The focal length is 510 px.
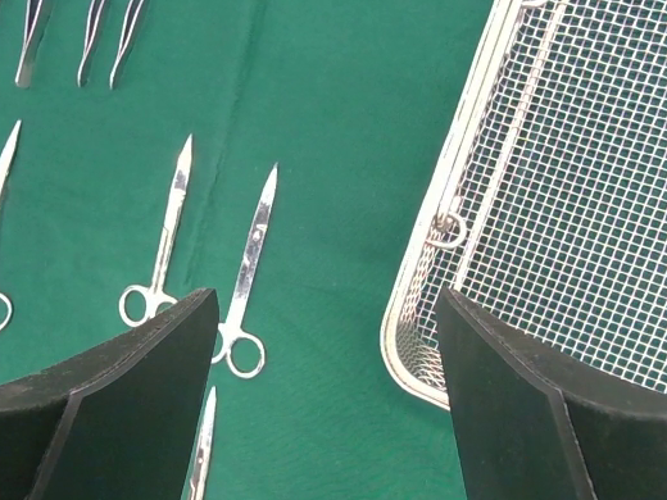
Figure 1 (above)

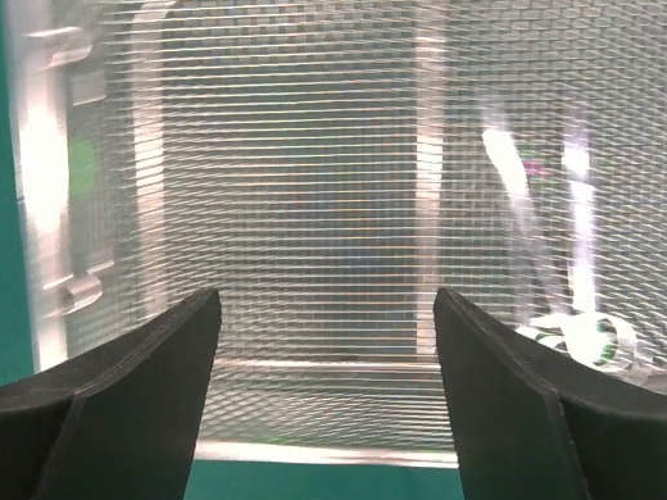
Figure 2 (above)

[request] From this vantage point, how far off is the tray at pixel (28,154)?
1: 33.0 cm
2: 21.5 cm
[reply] 2
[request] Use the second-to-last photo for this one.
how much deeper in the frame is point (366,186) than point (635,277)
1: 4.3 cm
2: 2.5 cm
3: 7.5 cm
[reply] 1
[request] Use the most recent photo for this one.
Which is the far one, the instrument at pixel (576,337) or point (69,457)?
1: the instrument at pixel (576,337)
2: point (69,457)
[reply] 1
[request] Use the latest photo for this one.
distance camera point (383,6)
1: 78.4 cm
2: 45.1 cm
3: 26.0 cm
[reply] 3
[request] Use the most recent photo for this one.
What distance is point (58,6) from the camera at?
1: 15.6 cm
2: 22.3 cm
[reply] 2
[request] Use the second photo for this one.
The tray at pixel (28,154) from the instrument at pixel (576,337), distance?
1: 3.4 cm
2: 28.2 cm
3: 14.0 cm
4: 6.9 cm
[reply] 2
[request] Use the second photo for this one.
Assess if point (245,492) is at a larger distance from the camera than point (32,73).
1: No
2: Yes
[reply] 2
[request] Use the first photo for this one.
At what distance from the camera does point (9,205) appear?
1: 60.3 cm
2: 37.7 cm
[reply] 2
